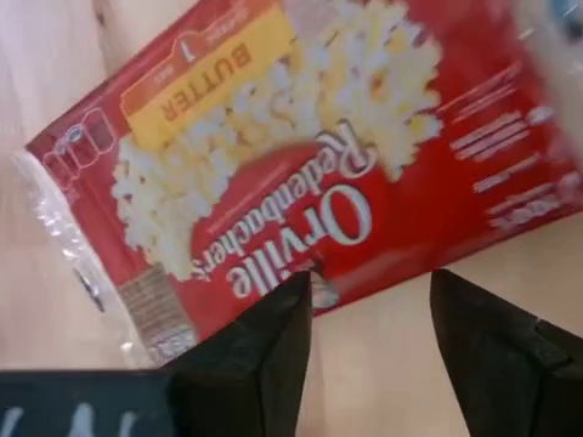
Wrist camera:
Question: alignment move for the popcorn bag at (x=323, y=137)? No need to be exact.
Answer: 1 centimetre to the left / 4 centimetres up

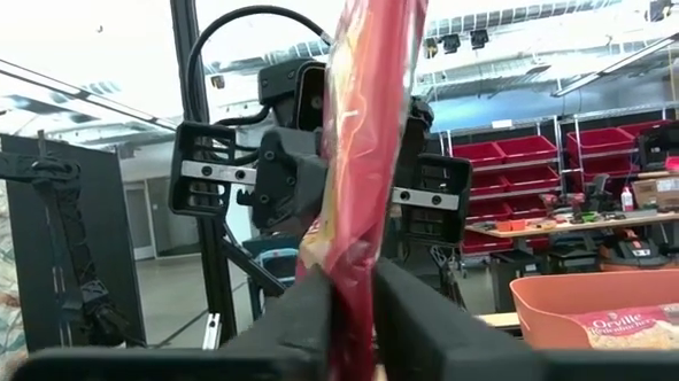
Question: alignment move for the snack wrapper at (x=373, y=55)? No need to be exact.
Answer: 0 centimetres to the right / 6 centimetres up

